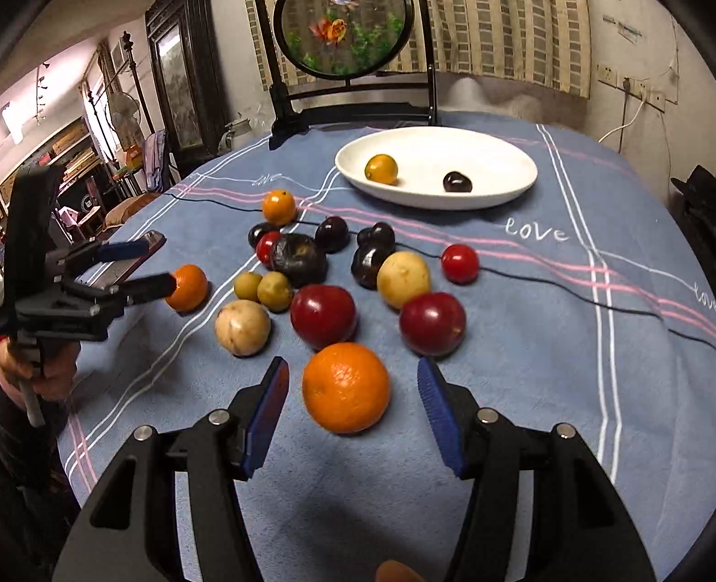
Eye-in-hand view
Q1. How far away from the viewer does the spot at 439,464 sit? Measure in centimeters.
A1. Roughly 11.8 cm.

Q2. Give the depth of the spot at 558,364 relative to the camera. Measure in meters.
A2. Depth: 0.139 m.

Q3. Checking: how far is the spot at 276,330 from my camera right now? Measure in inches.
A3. The spot at 276,330 sits about 7.8 in away.

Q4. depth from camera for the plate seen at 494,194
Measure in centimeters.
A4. It's about 22.3 cm away.

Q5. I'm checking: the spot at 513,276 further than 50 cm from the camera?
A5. no

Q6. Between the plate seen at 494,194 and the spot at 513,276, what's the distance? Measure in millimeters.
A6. It's about 82 mm.

